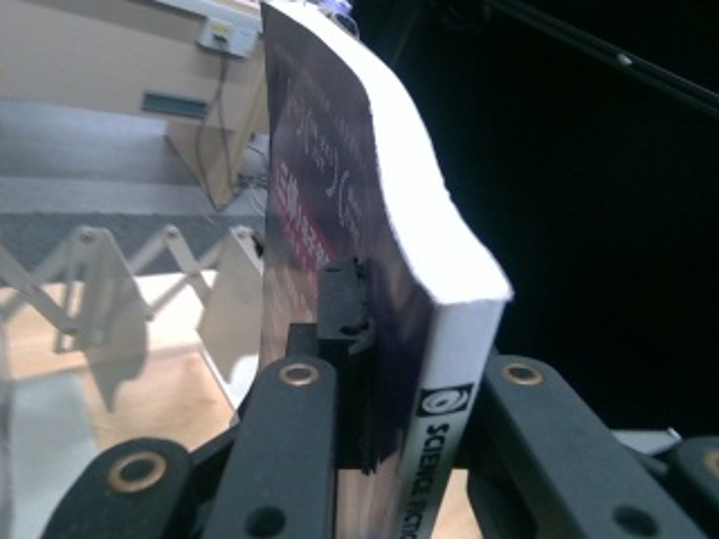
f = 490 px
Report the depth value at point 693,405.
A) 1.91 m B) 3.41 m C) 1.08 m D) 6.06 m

C

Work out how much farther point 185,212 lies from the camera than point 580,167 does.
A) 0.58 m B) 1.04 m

A

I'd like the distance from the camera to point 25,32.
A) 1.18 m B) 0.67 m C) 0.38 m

A

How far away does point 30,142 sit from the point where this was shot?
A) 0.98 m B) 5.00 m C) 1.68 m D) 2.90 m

C

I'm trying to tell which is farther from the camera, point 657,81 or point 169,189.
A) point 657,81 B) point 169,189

B

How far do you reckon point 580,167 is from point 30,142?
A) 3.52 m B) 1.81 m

B

